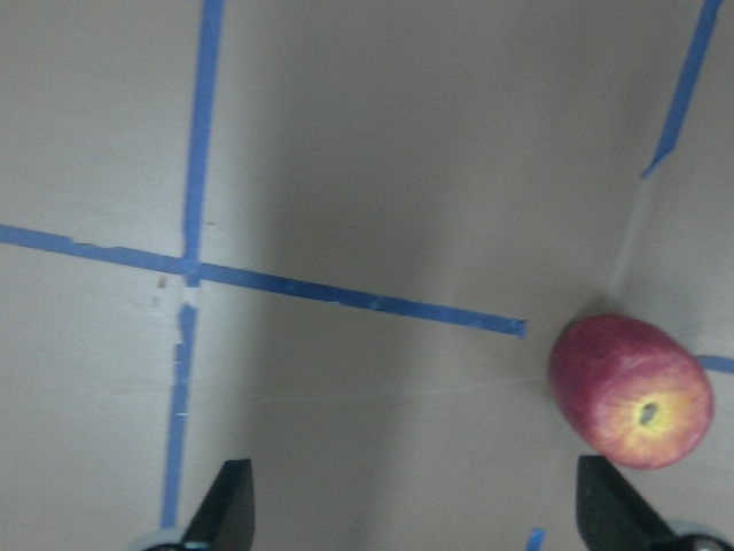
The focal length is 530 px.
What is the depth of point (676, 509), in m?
0.376
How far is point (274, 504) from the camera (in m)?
0.365
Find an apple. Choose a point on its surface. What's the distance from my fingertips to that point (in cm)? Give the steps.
Where the fingertips would meet: pixel (411, 468), depth ≈ 16.0 cm
Apple: pixel (633, 393), depth ≈ 28.0 cm
Forward = object depth - fingertip depth = 28.0 - 16.0 = 12.0 cm
Right of the fingertips ≈ 12.6 cm
Down from the fingertips ≈ 0.3 cm
Total distance = √(forward² + right² + down²) = √(12.0² + 12.6² + 0.3²) = 17.4 cm
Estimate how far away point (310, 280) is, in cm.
31.8
